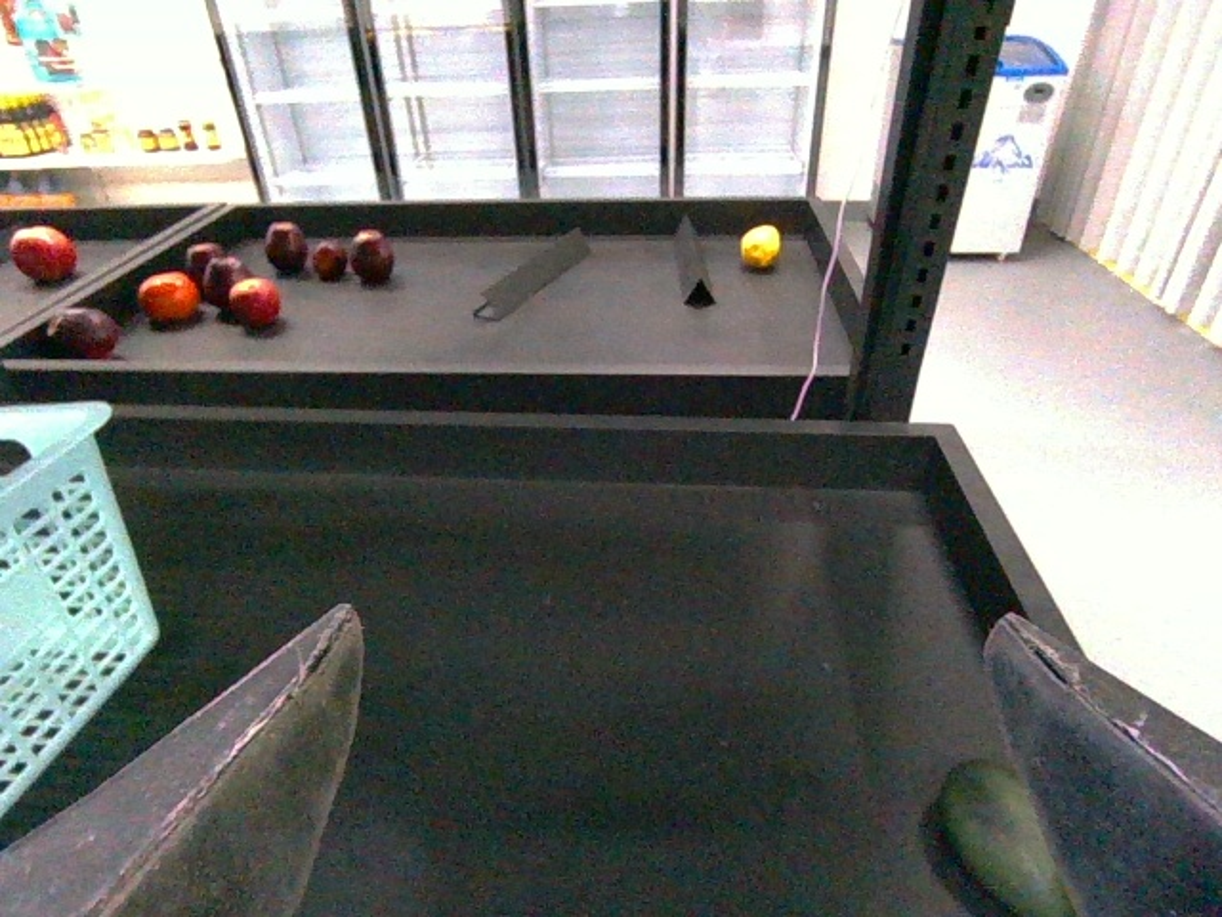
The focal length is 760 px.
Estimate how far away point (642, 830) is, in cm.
49.5
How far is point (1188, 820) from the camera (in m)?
0.069
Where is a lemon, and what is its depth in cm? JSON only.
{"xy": [760, 243], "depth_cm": 132.1}
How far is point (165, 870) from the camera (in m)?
0.062
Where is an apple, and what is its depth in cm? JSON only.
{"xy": [44, 253], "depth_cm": 137.9}
